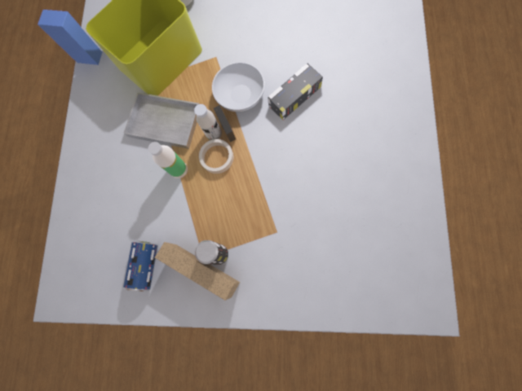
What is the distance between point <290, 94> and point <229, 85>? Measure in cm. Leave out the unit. 19.5
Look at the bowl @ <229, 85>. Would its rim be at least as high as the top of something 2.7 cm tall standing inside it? Yes
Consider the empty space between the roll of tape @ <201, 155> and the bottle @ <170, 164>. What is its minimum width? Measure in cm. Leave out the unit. 4.2
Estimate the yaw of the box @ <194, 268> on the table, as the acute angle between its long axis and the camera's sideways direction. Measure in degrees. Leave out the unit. 29
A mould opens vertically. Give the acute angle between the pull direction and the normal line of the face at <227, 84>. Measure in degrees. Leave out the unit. 30
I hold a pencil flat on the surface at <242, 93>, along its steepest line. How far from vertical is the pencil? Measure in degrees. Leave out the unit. 90
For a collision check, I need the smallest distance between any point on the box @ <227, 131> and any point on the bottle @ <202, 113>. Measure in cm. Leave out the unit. 0.7
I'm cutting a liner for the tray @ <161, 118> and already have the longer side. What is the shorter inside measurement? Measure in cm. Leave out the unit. 12.4
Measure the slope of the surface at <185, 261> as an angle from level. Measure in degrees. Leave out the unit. 1
